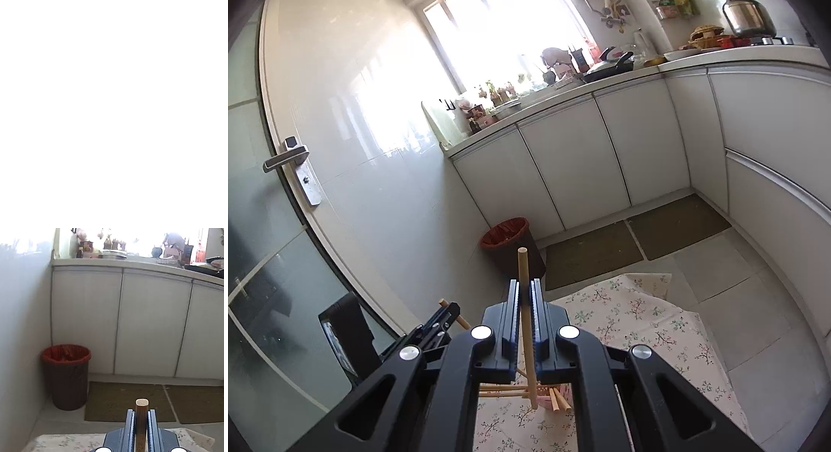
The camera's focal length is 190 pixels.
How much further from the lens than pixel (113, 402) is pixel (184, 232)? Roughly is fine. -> 410 mm
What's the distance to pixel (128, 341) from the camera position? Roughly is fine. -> 1134 mm
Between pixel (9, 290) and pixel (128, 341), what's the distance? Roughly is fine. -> 736 mm
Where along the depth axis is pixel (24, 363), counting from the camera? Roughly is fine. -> 784 mm
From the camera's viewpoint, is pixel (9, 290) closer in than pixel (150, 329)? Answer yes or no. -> Yes
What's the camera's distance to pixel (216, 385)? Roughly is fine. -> 1236 mm
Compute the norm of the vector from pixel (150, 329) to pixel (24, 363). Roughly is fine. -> 711 mm
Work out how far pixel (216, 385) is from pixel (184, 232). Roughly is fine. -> 1371 mm
